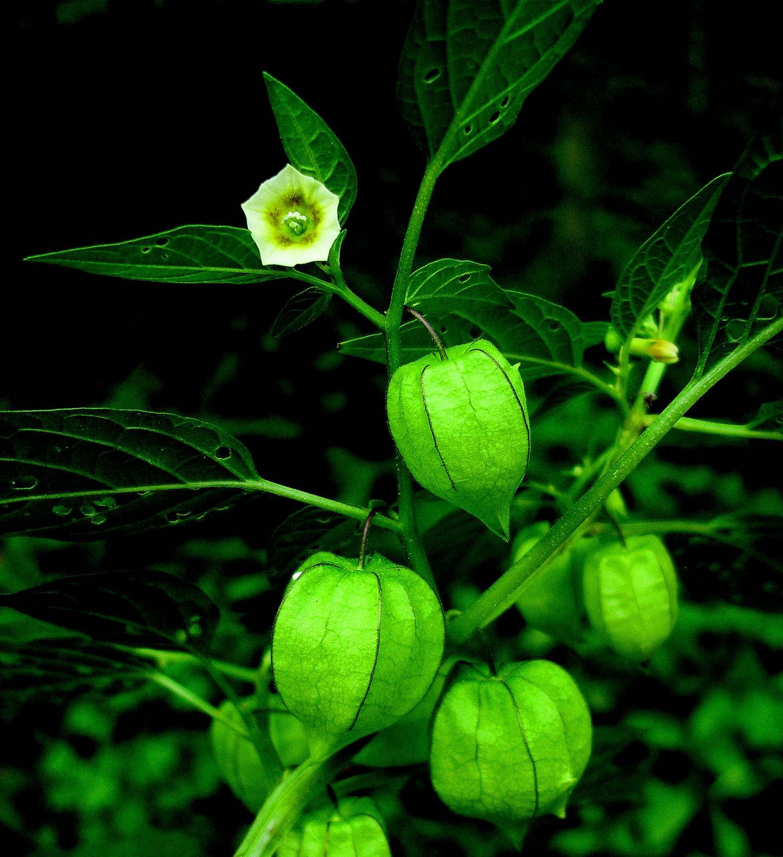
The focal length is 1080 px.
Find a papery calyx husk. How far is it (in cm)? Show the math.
Location: (354, 646)
Opposite edges: (314, 751), (385, 559)
Size in pixels = √((385 - 314)² + (751 - 559)²) = 205 px
Real size ≈ 3.3 cm
Depth = focal length × real size / size in pixels = 1080 × 3.3 / 205 = 17.4 cm
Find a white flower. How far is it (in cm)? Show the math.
Location: (292, 218)
Opposite edges: (278, 172), (305, 261)
Size in pixels = √((305 - 278)² + (261 - 172)²) = 93 px
Real size ≈ 1.6 cm
Depth = focal length × real size / size in pixels = 1080 × 1.6 / 93 = 18.6 cm
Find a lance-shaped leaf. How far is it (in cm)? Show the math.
Location: (175, 256)
Opposite edges: (28, 256), (288, 271)
Size in pixels = √((288 - 28)² + (271 - 256)²) = 260 px
Real size ≈ 4.3 cm
Depth = focal length × real size / size in pixels = 1080 × 4.3 / 260 = 17.9 cm
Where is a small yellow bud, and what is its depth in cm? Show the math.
Location: (655, 350)
Opposite edges: (629, 345), (677, 354)
Size in pixels = √((677 - 629)² + (354 - 345)²) = 49 px
Real size ≈ 1.0 cm
Depth = focal length × real size / size in pixels = 1080 × 1.0 / 49 = 22.0 cm
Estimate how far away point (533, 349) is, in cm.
22.6
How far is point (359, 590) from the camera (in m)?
0.17
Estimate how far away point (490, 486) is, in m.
0.18
